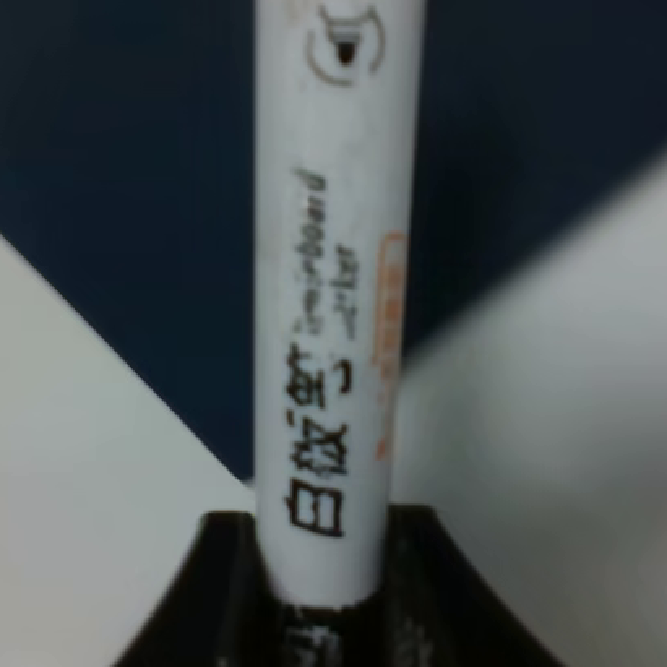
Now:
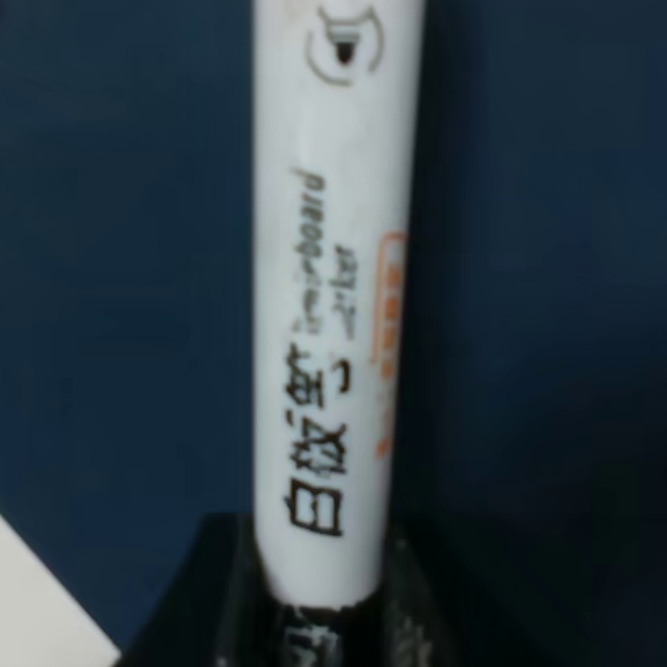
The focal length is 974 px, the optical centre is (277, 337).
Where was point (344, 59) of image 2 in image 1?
moved
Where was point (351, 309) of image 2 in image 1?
moved
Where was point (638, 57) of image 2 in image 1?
out of view
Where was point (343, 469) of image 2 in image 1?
moved
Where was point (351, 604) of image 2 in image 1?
moved
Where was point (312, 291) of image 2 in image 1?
moved
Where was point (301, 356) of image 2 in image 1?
moved
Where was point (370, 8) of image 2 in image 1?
moved
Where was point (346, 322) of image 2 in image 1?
moved
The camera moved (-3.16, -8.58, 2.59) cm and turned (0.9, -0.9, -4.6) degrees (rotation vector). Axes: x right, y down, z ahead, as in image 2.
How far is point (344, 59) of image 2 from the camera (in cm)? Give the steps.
In image 1: it moved, so can't triangulate
Depth ≈ 8.6 cm
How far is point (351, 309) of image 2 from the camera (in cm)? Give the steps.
In image 1: it moved, so can't triangulate
Depth ≈ 9.3 cm
